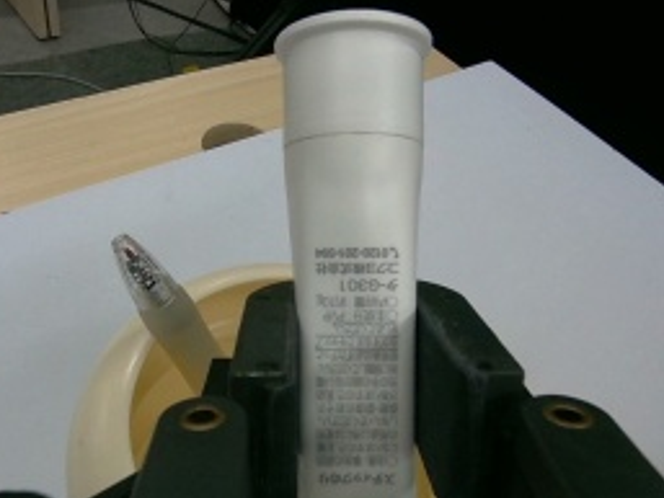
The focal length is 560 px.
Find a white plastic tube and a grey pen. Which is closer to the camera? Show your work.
White plastic tube: pixel (352, 50), depth ≈ 8.6 cm
Grey pen: pixel (169, 313), depth ≈ 12.0 cm
Comparison: 8.6 < 12.0
Answer: white plastic tube
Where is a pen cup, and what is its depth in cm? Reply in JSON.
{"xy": [135, 385], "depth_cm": 12.3}
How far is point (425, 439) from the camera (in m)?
0.09
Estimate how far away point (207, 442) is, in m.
0.07
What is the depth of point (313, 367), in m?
0.09
